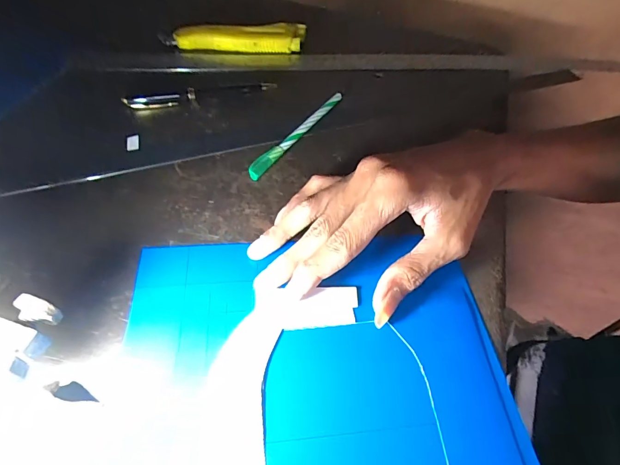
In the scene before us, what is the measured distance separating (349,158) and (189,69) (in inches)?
7.86

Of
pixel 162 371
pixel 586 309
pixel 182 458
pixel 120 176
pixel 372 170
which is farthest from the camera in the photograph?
pixel 586 309

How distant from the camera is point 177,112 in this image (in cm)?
33.2

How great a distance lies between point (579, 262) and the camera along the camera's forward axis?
87.2cm

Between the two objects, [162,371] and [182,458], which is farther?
[162,371]

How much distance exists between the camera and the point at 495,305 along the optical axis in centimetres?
23.4

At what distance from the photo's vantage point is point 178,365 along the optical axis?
0.659ft

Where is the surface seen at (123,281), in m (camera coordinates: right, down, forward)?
(-0.114, 0.030, 0.224)

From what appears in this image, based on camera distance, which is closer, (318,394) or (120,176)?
(318,394)

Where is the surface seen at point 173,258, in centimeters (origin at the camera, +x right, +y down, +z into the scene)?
(-8.8, 1.7, 23.7)

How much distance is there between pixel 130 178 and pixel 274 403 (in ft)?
0.641

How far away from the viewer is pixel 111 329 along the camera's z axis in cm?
20.7

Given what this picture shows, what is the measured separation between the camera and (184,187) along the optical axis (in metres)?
0.276

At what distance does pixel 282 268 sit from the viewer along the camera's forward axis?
0.223 metres

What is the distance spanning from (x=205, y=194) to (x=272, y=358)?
132mm

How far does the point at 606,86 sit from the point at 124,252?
0.822 m

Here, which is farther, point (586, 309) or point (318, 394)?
point (586, 309)

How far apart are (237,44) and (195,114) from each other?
121mm

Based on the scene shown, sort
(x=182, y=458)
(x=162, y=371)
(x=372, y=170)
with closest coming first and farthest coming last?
1. (x=182, y=458)
2. (x=162, y=371)
3. (x=372, y=170)

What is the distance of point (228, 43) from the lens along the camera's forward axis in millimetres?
399

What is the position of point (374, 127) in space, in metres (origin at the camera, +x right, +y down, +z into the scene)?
(0.060, -0.098, 0.342)

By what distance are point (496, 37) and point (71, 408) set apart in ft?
2.478

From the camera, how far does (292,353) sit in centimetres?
20.8
